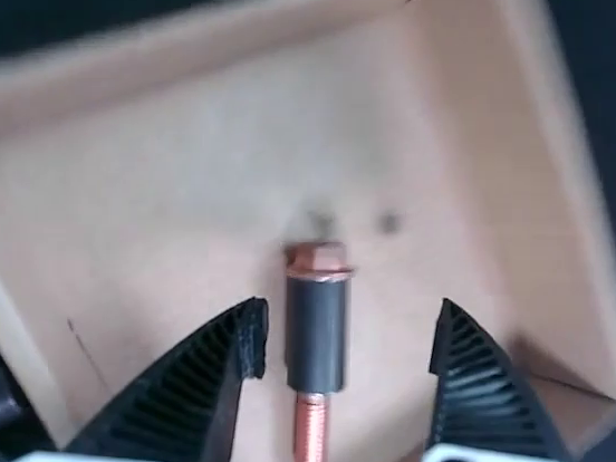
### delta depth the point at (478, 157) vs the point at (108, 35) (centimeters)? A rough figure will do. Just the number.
5

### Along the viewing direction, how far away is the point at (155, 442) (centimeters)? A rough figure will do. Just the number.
9

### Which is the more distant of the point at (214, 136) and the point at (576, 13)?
point at (576, 13)

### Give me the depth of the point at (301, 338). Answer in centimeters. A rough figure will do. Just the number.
17

